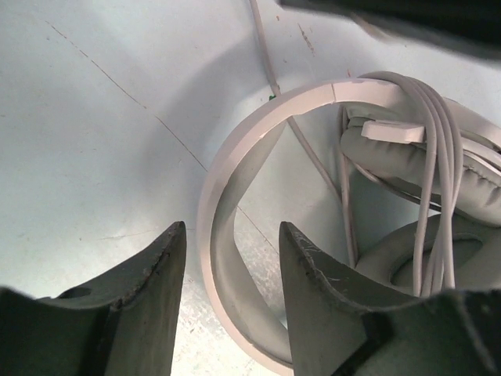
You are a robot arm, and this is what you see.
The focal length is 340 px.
The separation between the fingertips and the white headset measures 0.13 metres.
The ear cup seen at 500,254 sits 0.15 metres from the gripper's fingertips.
